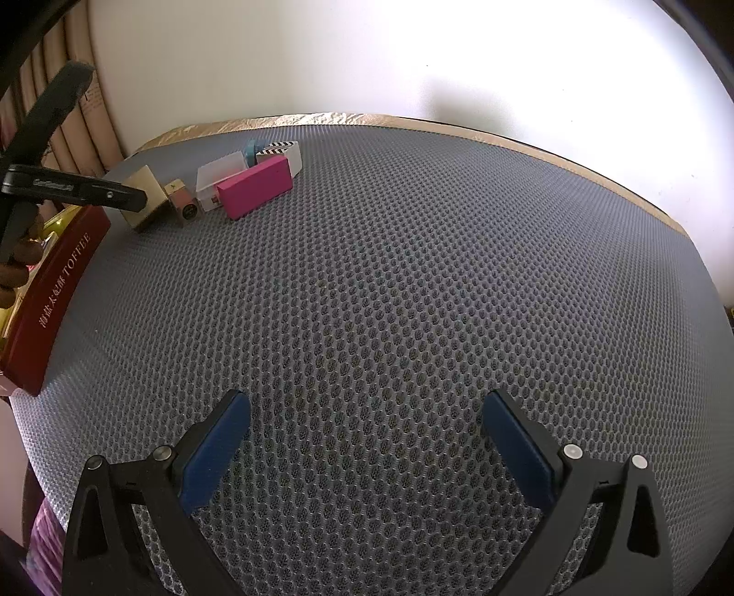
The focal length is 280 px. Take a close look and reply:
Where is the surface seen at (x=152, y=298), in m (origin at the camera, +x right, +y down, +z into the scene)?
(-0.164, -0.009, 0.172)

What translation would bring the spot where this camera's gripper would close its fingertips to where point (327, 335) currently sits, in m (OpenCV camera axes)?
(-0.022, -0.023, 0.020)

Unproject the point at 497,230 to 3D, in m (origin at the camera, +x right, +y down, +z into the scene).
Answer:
(0.103, -0.062, 0.198)

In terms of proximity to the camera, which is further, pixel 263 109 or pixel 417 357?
pixel 263 109

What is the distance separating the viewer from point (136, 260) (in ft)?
0.656

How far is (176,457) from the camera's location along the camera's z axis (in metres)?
0.063

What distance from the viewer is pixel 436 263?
0.578ft

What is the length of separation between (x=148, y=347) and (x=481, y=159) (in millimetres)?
377

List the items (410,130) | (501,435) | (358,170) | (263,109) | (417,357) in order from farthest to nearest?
(263,109)
(410,130)
(358,170)
(417,357)
(501,435)

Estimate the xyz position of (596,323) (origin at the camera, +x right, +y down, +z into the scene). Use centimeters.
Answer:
(15.7, 0.9, 14.5)

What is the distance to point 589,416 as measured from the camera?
112 mm

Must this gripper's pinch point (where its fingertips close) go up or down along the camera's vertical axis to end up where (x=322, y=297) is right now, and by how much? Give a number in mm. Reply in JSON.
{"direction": "up", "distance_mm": 44}

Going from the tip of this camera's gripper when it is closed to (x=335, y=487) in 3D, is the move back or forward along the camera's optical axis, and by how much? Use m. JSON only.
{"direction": "back", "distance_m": 0.026}

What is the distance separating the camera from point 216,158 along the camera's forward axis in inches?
12.99

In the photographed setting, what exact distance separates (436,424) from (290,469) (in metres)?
0.069

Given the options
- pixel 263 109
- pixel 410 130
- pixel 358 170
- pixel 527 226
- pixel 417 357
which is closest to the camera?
pixel 417 357

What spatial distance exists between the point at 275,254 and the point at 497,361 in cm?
15.9

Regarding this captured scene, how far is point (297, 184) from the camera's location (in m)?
0.248

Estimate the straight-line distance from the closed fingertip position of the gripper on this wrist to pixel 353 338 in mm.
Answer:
31

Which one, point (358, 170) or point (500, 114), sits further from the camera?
point (500, 114)

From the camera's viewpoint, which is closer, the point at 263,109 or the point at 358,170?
the point at 358,170

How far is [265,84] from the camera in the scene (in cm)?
38.2

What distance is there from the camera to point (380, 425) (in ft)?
0.394

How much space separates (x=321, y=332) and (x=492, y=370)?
0.305 feet

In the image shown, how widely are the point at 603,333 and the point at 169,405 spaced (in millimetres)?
276

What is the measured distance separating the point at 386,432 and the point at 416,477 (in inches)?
0.99

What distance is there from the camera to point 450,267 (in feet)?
0.579
